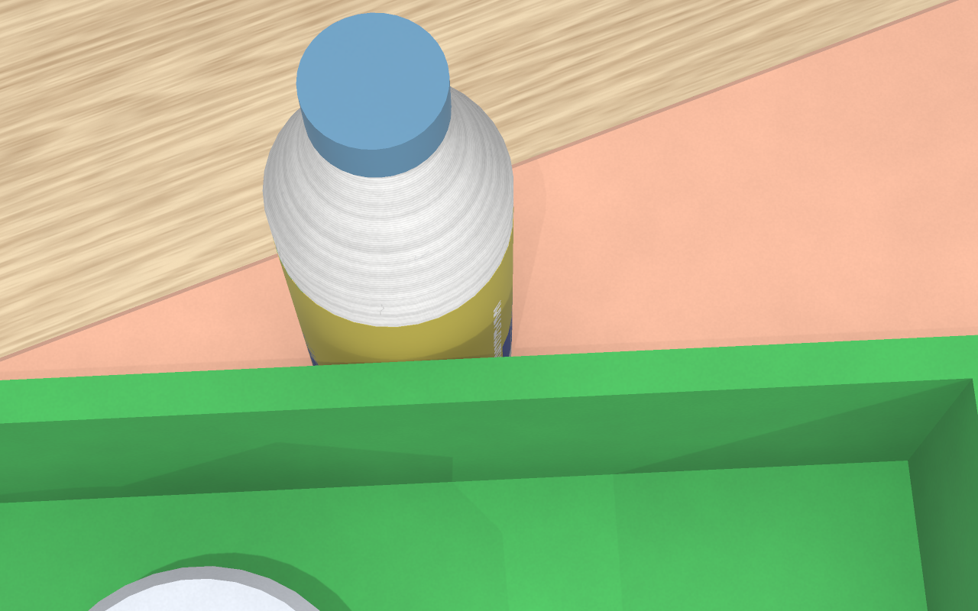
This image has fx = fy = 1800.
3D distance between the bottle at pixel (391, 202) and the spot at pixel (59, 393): 105 millimetres
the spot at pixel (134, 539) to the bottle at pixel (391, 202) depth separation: 114 millimetres
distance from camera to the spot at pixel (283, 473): 472 millimetres
